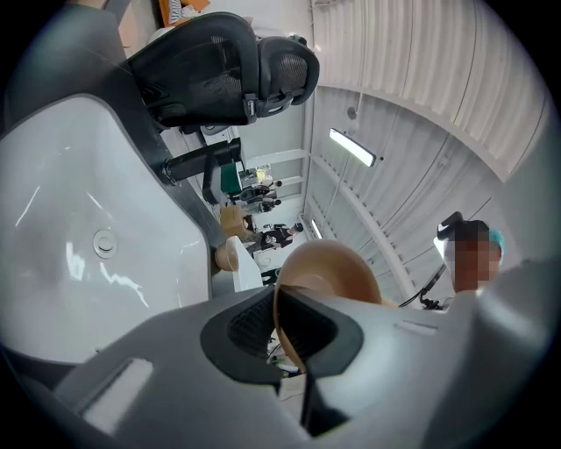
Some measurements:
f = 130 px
Query: What's the depth to pixel 335,151? (Unit: meters) Leave out the unit.
Result: 2.68
Query: depth of pixel 324,172
(Unit: meters) Leave out the unit.
Result: 3.13
Query: Estimate depth: pixel 271,300. (Unit: meters) Leave out the unit.
Result: 0.10
